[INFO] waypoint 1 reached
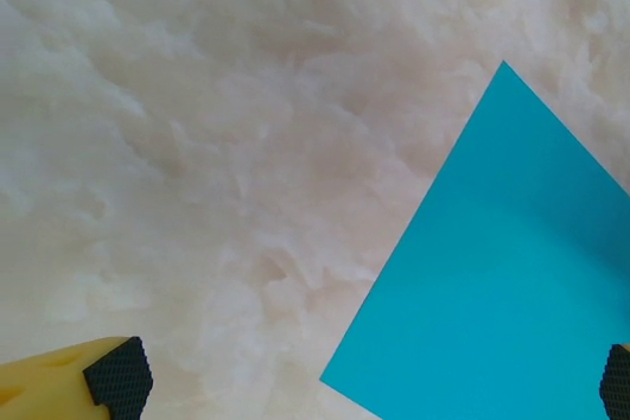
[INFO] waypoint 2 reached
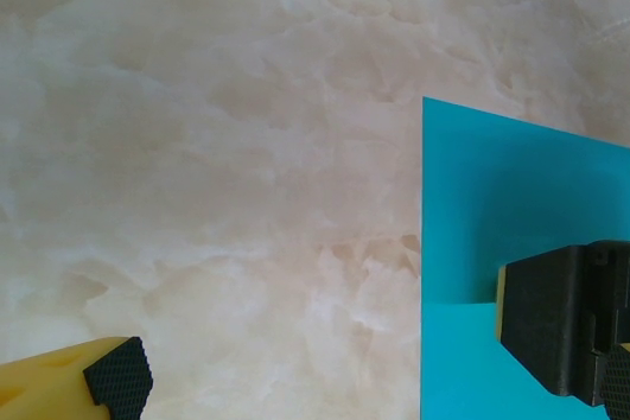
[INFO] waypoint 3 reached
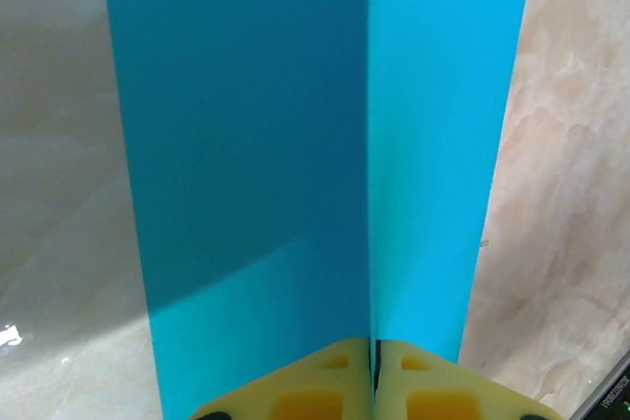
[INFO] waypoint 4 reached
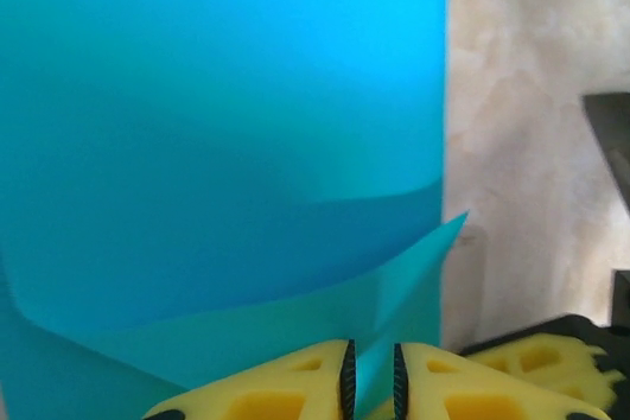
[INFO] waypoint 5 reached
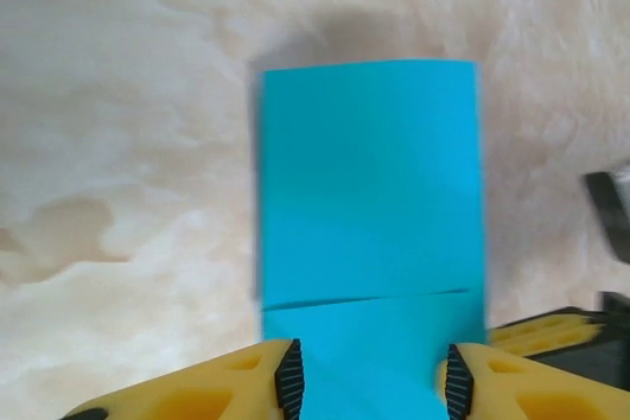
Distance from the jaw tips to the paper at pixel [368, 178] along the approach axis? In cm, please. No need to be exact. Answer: 10
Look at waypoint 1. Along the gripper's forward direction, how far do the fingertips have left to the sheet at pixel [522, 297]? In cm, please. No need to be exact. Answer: 13
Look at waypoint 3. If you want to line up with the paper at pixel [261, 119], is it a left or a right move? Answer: left
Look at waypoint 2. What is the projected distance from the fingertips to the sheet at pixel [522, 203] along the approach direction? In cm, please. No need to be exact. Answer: 17
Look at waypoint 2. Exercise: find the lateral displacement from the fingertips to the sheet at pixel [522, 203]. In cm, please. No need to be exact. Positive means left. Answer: -8
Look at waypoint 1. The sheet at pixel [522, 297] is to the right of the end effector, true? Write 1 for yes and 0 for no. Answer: 1
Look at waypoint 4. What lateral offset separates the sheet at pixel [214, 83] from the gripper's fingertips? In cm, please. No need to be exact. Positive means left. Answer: 3
